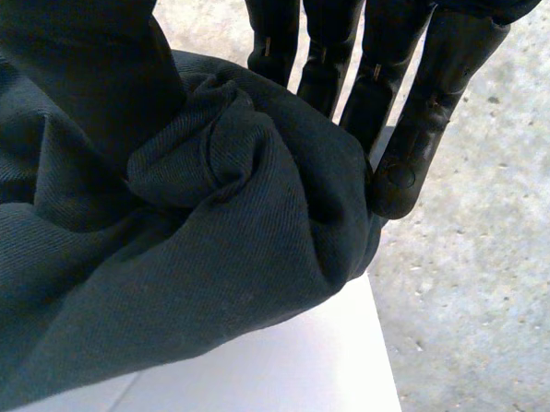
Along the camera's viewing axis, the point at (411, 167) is 12 cm out.
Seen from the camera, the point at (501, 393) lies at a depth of 50 cm.
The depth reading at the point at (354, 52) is 45 cm.
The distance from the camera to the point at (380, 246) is 49 cm.
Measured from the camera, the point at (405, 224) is 48 cm away.
